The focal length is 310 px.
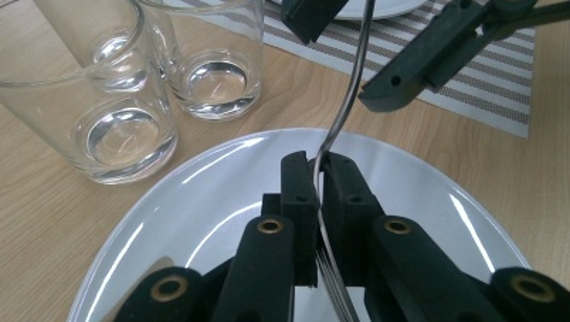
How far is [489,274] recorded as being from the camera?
0.147 metres

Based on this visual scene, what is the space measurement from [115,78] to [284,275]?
11.6cm

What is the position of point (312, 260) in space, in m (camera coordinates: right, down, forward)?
(0.007, 0.026, 0.080)

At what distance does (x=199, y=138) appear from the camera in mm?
205

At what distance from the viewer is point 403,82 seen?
0.092m

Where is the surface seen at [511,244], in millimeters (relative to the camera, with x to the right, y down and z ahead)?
(108, 40, 146)

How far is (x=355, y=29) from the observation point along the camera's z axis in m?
0.280

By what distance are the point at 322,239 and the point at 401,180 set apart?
0.335 feet

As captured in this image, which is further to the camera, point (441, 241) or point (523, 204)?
point (523, 204)

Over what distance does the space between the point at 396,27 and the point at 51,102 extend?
27.6cm

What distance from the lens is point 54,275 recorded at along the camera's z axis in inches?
6.03

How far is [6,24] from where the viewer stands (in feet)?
0.465

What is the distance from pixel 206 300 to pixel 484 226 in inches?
5.81

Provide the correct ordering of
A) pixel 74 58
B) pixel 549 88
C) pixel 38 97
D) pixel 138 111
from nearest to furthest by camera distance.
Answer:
pixel 38 97 < pixel 138 111 < pixel 74 58 < pixel 549 88

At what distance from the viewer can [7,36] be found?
143 mm

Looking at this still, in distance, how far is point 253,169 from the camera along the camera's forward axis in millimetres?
174

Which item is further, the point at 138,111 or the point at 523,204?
the point at 523,204

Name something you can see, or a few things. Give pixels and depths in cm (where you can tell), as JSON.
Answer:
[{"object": "metal fork", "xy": [350, 90]}, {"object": "tines", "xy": [336, 284], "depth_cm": 8.0}]
